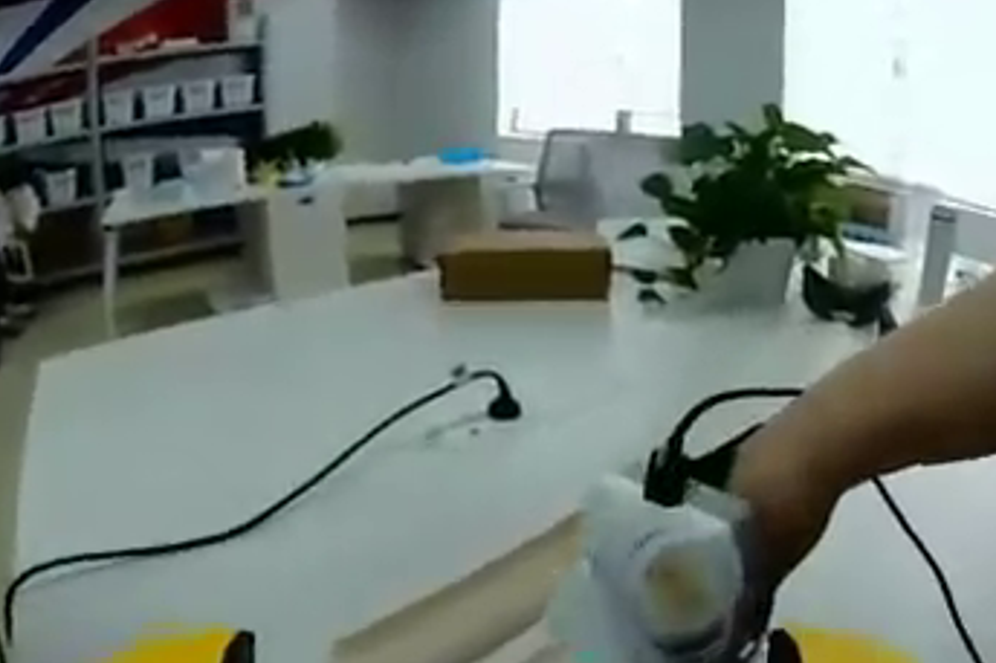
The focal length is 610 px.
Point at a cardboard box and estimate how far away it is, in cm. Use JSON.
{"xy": [499, 264], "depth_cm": 104.1}
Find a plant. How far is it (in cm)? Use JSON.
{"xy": [762, 183], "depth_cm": 101.0}
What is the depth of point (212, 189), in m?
2.801
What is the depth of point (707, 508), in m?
0.218
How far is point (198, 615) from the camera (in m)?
0.376
